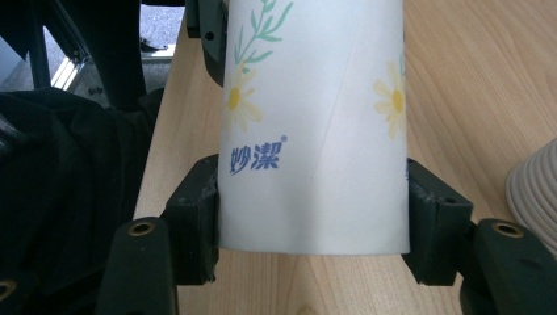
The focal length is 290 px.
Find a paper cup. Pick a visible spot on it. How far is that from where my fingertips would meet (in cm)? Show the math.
Where the fingertips would meet: pixel (300, 173), depth ≈ 11.2 cm
Paper cup: pixel (314, 180), depth ≈ 6.6 cm
Forward = object depth - fingertip depth = 6.6 - 11.2 = -4.6 cm
Right of the fingertips ≈ 0.0 cm
Down from the fingertips ≈ -0.1 cm
Total distance = sqrt(forward^2 + right^2 + down^2) = sqrt((-4.6)^2 + 0.0^2 + (-0.1)^2) = 4.6 cm
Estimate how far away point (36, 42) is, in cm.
105.2
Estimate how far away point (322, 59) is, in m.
0.068
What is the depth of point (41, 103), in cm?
30.3
